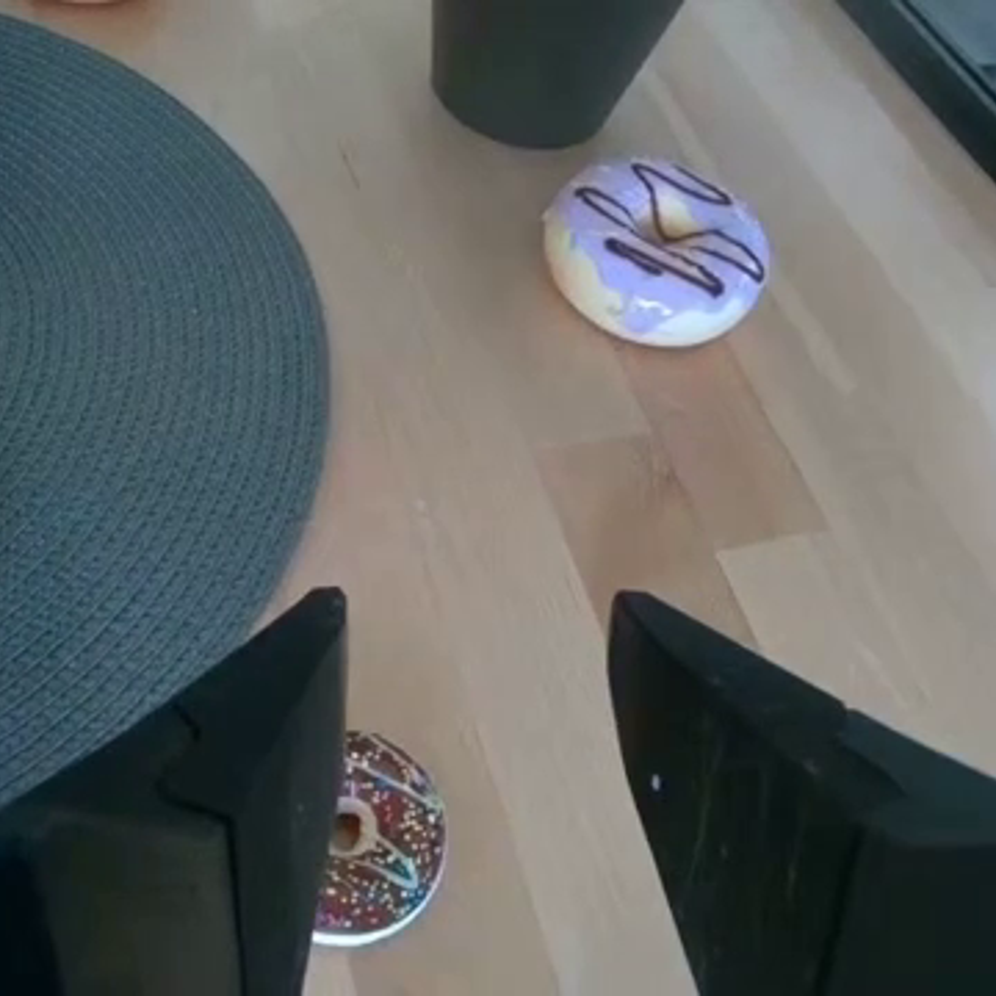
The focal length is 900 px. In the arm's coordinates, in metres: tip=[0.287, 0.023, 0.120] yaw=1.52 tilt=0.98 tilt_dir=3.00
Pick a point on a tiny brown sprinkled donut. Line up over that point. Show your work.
Tiny brown sprinkled donut: at (383, 825)
Spot straight below the gripper: (381, 876)
Gap right in the picture ≈ 0.000 m
Gap up in the picture ≈ 0.011 m
Picture right, in the arm's axes = (cos(yaw), sin(yaw)) = (cos(1.52), sin(1.52)) = (0.051, 0.999)
Picture up, in the arm's axes = (-sin(yaw), cos(yaw)) = (-0.999, 0.051)
Move = gap right × picture right + gap up × picture up = 0.000 × (0.051, 0.999) + 0.011 × (-0.999, 0.051) = (-0.011, 0.001) m
Target = tip + move = (0.287, 0.023) + (-0.011, 0.001) = (0.276, 0.024) m
Length of the move = √((-0.011)² + 0.001²) = 0.011 m
Lined up already (within 0.02 m)? 0.011 < 0.02, so yes
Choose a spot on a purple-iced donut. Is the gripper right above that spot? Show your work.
Purple-iced donut: at (659, 244)
Spot straight below the gripper: (381, 876)
Gap right in the picture ≈ 0.094 m
Gap up in the picture ≈ 0.212 m
Picture right, in the arm's axes = (cos(yaw), sin(yaw)) = (cos(1.52), sin(1.52)) = (0.051, 0.999)
Picture up, in the arm's axes = (-sin(yaw), cos(yaw)) = (-0.999, 0.051)
Move = gap right × picture right + gap up × picture up = 0.094 × (0.051, 0.999) + 0.212 × (-0.999, 0.051) = (-0.207, 0.105) m
Target = tip + move = (0.287, 0.023) + (-0.207, 0.105) = (0.080, 0.128) m
Length of the move = √((-0.207)² + 0.105²) = 0.232 m
Lined up (within 0.02 m)? 0.232 ≥ 0.02, so no
